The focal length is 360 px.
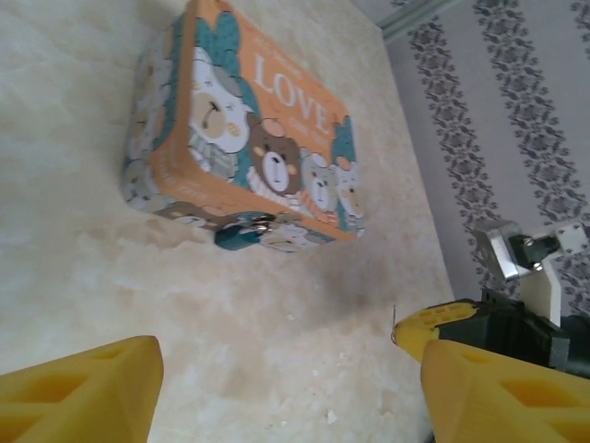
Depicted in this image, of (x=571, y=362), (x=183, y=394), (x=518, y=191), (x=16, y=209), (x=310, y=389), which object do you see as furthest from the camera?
(x=518, y=191)

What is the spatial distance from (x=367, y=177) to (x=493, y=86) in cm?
40.1

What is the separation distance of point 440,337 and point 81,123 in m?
0.278

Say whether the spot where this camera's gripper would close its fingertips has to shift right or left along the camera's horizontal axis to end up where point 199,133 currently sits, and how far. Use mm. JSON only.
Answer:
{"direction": "left", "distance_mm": 46}

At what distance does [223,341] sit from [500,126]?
69.2 centimetres

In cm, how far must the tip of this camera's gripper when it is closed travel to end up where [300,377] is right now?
23.0

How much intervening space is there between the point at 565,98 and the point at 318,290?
0.612 m

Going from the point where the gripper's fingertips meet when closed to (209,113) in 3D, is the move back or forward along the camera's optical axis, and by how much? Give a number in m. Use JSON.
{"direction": "forward", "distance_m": 0.098}

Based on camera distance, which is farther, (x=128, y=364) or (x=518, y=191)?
(x=518, y=191)

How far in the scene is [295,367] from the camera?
301mm

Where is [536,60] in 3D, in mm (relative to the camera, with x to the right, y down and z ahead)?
(456, -302, 660)

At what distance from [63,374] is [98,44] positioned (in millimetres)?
234

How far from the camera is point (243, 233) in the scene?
0.256 metres

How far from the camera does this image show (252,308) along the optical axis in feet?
0.920

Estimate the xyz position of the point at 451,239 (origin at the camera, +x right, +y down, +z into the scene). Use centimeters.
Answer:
(33.7, 3.1, 75.1)

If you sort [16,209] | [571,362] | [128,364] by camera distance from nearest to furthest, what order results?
1. [128,364]
2. [16,209]
3. [571,362]

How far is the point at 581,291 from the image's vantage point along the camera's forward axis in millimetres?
624

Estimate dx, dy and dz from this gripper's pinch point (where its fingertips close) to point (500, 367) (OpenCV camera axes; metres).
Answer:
(0.043, -0.005, -0.020)

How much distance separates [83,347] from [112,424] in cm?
13.5

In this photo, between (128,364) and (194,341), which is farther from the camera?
(194,341)

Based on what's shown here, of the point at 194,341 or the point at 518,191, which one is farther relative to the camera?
the point at 518,191

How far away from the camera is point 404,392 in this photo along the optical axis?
43.4 centimetres

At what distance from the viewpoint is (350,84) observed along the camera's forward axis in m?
0.560

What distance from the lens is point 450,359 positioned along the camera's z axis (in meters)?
0.080

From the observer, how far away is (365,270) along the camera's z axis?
43.9cm

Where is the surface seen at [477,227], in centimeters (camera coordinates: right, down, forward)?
(14.9, 0.2, 28.5)

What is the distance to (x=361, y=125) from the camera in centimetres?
55.0
